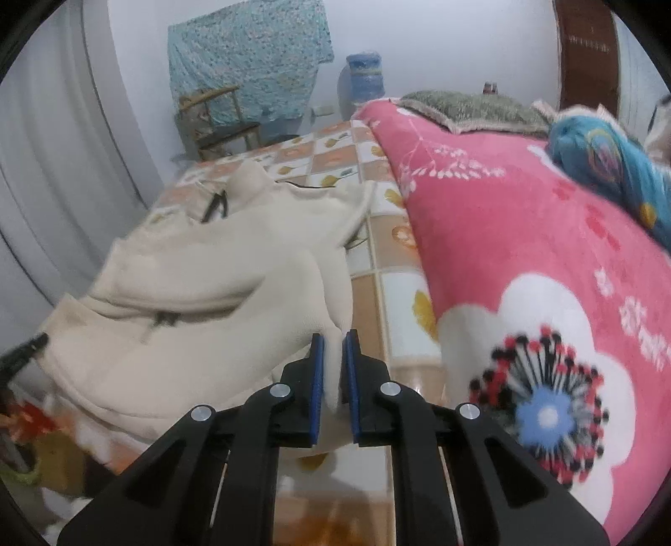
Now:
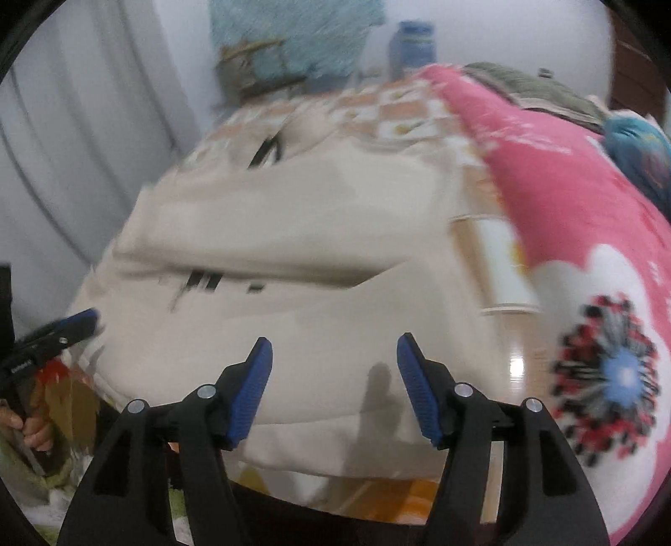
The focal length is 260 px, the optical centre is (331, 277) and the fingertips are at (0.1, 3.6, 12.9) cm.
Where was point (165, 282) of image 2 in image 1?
[136, 322]
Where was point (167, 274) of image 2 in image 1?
[137, 316]
